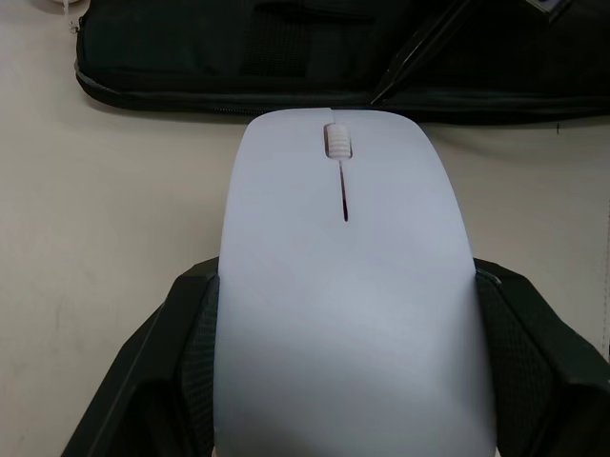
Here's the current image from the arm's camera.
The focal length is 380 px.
Of the spot at (297, 69) and the mouse at (344, 285), nearest the camera position is the mouse at (344, 285).
Relative to the camera, the spot at (276, 93) sits at a depth of 20.2 cm.
The spot at (359, 299) sits 7.4 cm from the camera.
The distance of the mouse at (344, 285) from the spot at (297, 69) is about 16.2 cm.
The image puts the spot at (413, 441) at a depth of 6.7 cm.
